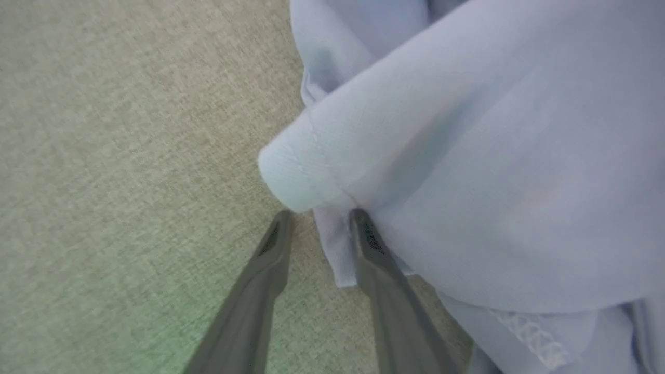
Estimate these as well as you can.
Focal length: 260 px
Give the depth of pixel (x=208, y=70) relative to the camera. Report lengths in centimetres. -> 9.5 cm
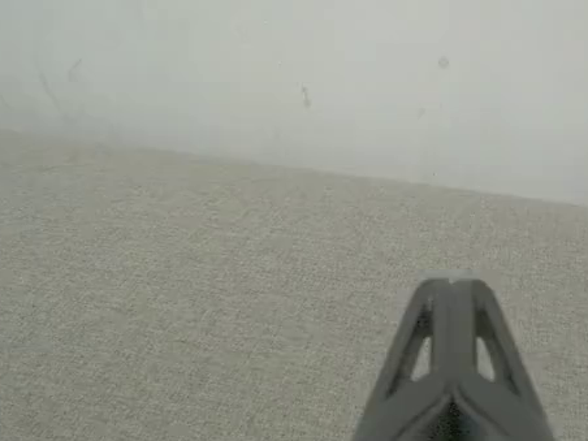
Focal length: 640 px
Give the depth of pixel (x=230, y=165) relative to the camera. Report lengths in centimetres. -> 48.3 cm
